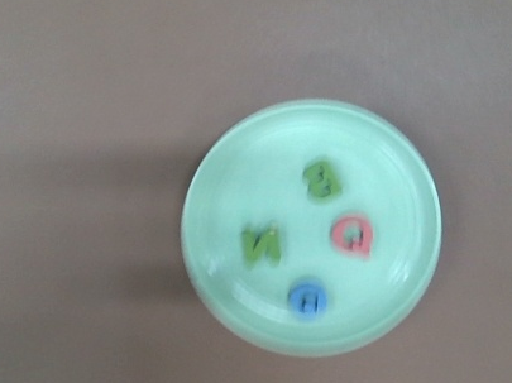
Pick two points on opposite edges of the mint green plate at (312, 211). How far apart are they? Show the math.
Actual span ≈ 20.3 cm
Edge pixels: (182, 228), (440, 228)
Apparent span = 440 - 182 = 258 px
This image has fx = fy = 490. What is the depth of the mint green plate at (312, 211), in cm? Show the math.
Distance from the camera = focal length · actual span / apparent span = 490 · 20.3 / 258 = 38.6 cm
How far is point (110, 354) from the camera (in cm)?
46.5
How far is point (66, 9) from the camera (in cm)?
38.2
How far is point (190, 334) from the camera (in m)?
0.450
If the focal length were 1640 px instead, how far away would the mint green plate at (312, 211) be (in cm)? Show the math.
Distance from the camera = focal length · actual span / apparent span = 1640 · 20.3 / 258 = 129.0 cm
